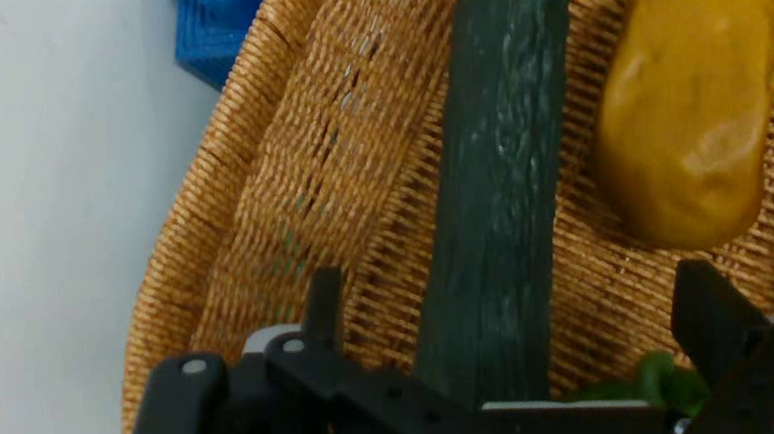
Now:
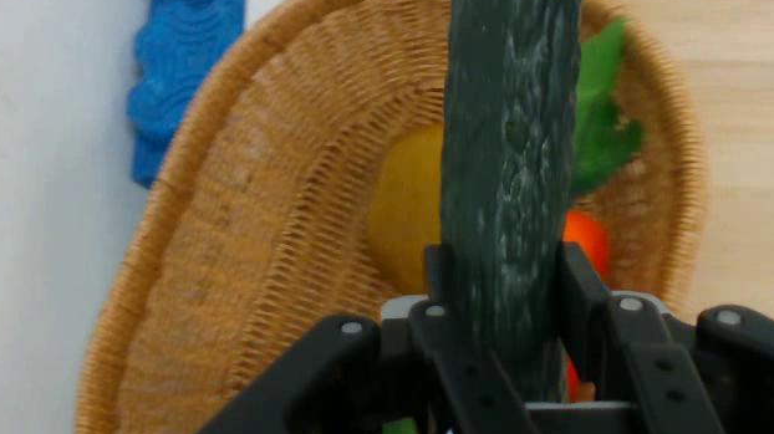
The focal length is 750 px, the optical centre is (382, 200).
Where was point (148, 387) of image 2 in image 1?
[232, 334]
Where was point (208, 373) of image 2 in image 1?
hidden
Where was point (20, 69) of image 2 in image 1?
out of view
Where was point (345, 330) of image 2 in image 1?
on the gripper
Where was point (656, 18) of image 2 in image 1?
out of view
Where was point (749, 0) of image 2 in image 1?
out of view
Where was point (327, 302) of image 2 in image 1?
hidden
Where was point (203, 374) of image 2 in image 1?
hidden
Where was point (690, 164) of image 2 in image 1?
out of view
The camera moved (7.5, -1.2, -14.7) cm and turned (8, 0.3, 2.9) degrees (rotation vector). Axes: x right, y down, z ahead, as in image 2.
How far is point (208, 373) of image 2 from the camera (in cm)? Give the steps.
In image 1: hidden, so can't triangulate
Depth ~ 43.5 cm
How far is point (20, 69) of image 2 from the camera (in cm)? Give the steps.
In image 1: out of view, so can't triangulate
Depth ~ 54.9 cm
